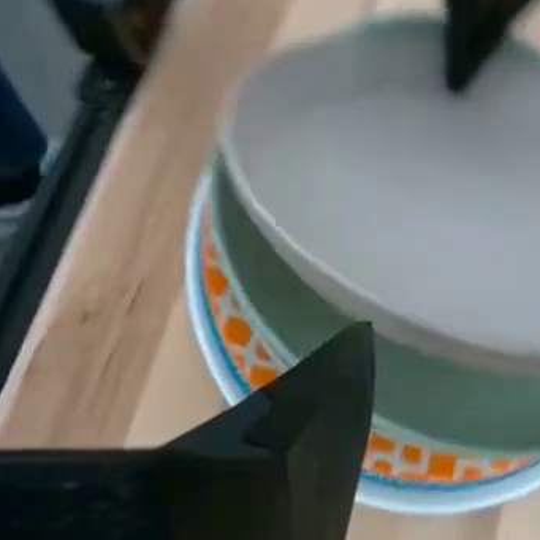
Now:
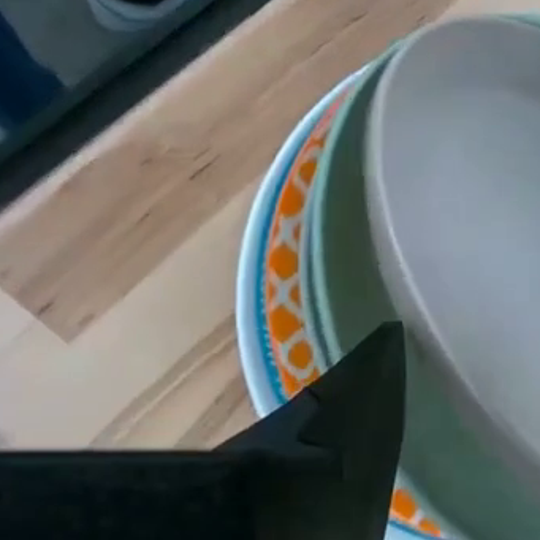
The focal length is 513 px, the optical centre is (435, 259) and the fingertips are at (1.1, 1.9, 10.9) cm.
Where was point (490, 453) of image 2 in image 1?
[472, 365]
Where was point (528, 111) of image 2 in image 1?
[370, 109]
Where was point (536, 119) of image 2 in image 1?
[380, 111]
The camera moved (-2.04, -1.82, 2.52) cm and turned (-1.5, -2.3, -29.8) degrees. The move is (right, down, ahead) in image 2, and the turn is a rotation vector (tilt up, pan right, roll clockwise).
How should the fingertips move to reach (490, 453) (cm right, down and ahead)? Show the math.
Match in image 1: (472, 365)
Lens distortion: small
Without the rotation = (472, 365) rotated by (1.5, 2.3, 29.8) degrees = (438, 361)
Shift in y = 361 − 453 = -92 px
Pixels from centre = 361 − 259 = 102 px
Depth = (focal length × move down − pixels from centre × move ahead) ÷ shift = (513 × (-1.82) − 102 × 2.52) ÷ (-92) = (-933.66 − 257.04) ÷ (-92) = -1190.7 ÷ (-92) = 12.9 cm
Right of the camera = (x − centre x) × depth ÷ focal length = (490 − 435) × 12.9 ÷ 513 = 1.4 cm
Down from the camera = (y − centre y) × depth ÷ focal length = (453 − 259) × 12.9 ÷ 513 = 4.9 cm
Offset = (right, down, depth) − fingertips = (1.4, 4.9, 12.9) − (1.1, 1.9, 10.9) = (0.3, 3.0, 2.0) cm
Between the fingers? no
